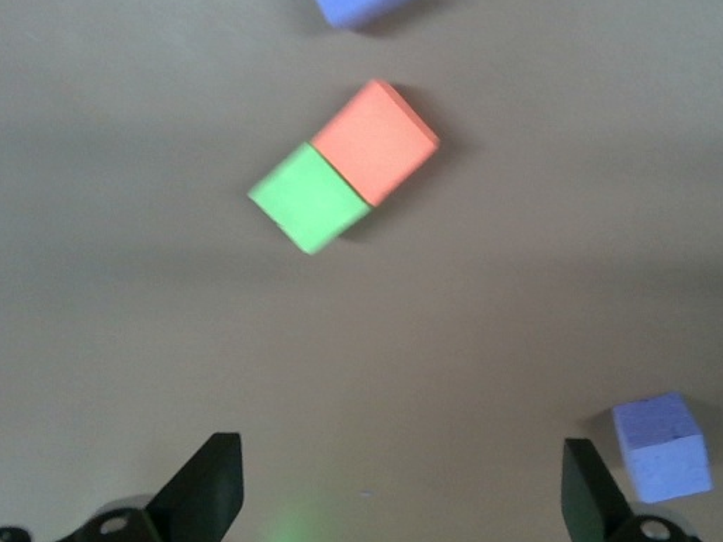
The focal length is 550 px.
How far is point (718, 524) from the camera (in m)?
0.540
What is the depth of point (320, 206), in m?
0.388
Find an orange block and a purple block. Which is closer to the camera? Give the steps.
Orange block: pixel (379, 140), depth ~ 37.1 cm
Purple block: pixel (660, 437), depth ~ 44.5 cm
Depths: 37.1 < 44.5
Closer: orange block
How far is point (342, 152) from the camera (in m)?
0.375
